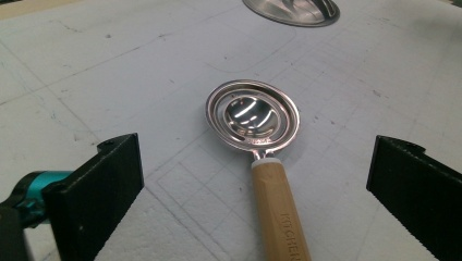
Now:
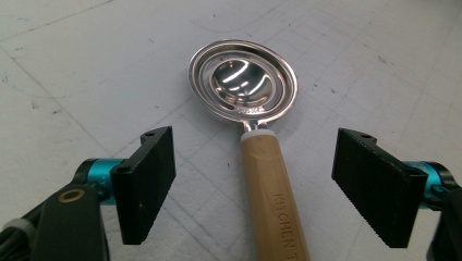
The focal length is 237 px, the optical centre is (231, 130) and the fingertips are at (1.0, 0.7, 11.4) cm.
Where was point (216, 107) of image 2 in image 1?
[229, 138]
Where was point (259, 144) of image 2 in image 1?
[267, 170]
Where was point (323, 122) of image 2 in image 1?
[324, 150]
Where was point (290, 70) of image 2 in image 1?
[292, 104]
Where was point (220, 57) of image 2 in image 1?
[232, 94]
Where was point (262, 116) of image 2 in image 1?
[269, 146]
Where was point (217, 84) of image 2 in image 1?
[230, 118]
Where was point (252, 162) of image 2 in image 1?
[261, 186]
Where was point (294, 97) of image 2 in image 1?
[297, 128]
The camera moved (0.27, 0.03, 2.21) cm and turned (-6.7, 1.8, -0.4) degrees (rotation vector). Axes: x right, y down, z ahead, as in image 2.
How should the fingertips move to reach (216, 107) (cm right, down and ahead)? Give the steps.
In image 1: (229, 138)
Lens distortion: small
Corrected for the turn = (229, 138) rotated by (6.7, -1.8, 0.4) degrees = (222, 110)
Parallax in x = 222 - 216 = 6 px, too small to triangulate
Estimated depth ~ 14.8 cm
Right of the camera = (x - centre x) * depth / focal length = (216 - 231) * 14.8 / 237 = -0.9 cm
Down from the camera = (y - centre y) * depth / focal length = (107 - 130) * 14.8 / 237 = -1.4 cm
From the fingertips = (right, down, depth) - fingertips = (-0.9, -1.4, 14.8) - (1.0, 0.7, 11.4) = (-1.9, -2.1, 3.4) cm
Between the fingers? no
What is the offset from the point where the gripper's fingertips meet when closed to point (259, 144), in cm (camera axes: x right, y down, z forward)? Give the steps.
In image 1: (267, 170)
Lens distortion: small
Corrected for the turn = (267, 170) rotated by (6.7, -1.8, 0.4) degrees = (259, 142)
Parallax in y = 142 - 144 = -2 px, too small to triangulate
Estimated depth ~ 12.4 cm
Right of the camera = (x - centre x) * depth / focal length = (259 - 231) * 12.4 / 237 = 1.5 cm
Down from the camera = (y - centre y) * depth / focal length = (144 - 130) * 12.4 / 237 = 0.7 cm
From the fingertips = (right, down, depth) - fingertips = (1.5, 0.7, 12.4) - (1.0, 0.7, 11.4) = (0.5, 0.0, 1.0) cm
Between the fingers? maybe
